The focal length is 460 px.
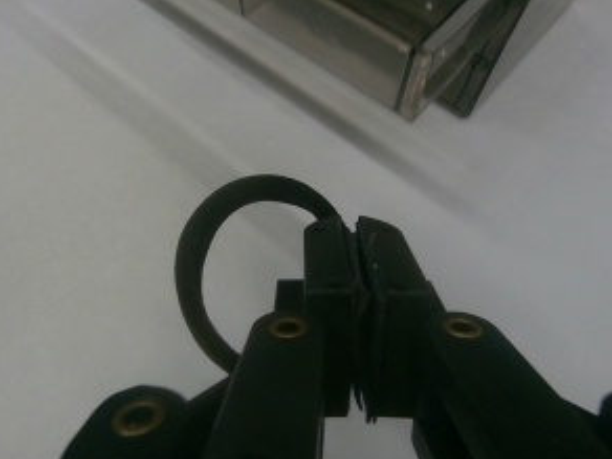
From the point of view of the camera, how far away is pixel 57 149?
8.80 inches

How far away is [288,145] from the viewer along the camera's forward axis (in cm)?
23.1

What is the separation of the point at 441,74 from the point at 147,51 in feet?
0.582

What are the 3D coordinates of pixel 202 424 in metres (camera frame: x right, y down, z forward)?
(-0.014, 0.027, 0.063)

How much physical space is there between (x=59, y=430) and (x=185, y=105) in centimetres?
16.0

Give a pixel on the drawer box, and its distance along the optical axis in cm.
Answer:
[405,45], 13.1 cm

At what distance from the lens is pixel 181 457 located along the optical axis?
5.5 cm

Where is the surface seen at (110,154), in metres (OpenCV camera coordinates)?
(-0.097, -0.037, 0.224)

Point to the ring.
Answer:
(208, 256)

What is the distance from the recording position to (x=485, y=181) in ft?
0.746

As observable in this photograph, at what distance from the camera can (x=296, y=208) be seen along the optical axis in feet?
0.706

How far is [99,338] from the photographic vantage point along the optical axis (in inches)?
7.25

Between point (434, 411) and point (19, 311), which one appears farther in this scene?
point (19, 311)

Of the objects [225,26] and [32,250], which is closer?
[32,250]

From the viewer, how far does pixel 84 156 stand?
22.3cm

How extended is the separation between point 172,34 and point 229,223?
13.0 cm

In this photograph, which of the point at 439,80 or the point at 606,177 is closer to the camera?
the point at 439,80

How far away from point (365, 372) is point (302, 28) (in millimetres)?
121

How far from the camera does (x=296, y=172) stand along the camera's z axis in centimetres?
22.4
